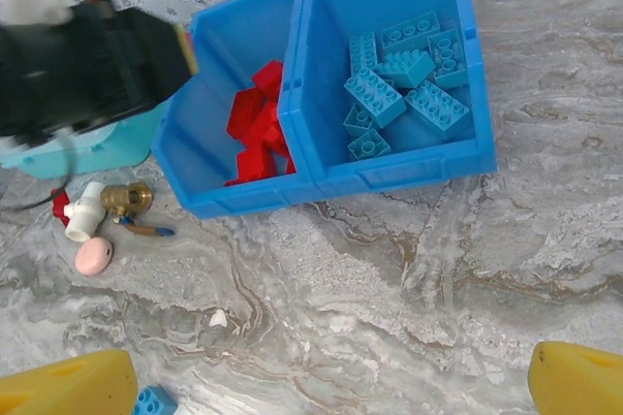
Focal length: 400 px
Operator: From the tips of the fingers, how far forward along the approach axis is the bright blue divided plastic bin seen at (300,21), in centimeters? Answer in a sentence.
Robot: Only counting the approach direction, the bright blue divided plastic bin seen at (300,21) is forward of the fingertip plane by 36 centimeters.
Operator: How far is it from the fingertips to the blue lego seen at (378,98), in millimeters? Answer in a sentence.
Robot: The Euclidean distance from the gripper fingertips to the blue lego seen at (378,98) is 332 millimeters.
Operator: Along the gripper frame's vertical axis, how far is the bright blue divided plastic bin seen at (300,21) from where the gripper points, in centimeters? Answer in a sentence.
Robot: In the tool frame, the vertical correction needed to align with the bright blue divided plastic bin seen at (300,21) is 7 centimeters up.
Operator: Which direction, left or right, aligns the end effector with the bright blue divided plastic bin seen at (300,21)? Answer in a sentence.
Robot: For alignment with the bright blue divided plastic bin seen at (300,21), the direction of travel is left.
